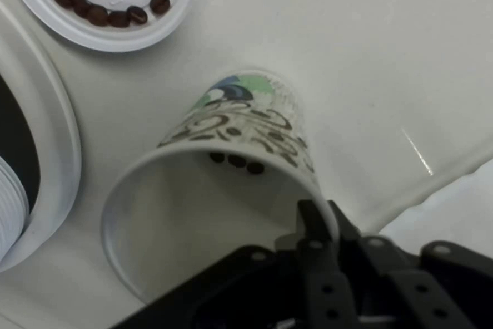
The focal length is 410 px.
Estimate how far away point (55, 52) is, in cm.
22.2
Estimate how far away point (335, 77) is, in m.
0.225
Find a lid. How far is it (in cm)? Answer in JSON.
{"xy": [114, 40], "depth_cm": 20.4}
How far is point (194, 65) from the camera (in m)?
0.225
